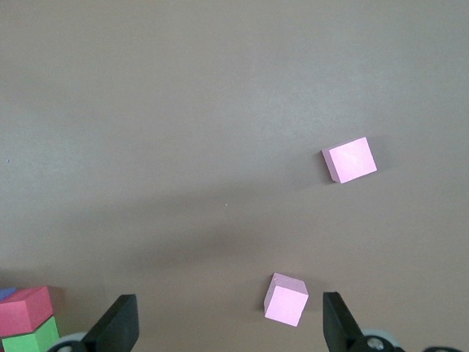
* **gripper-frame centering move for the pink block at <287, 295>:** Right 75 mm, down 177 mm.
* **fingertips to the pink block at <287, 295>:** 405 mm.
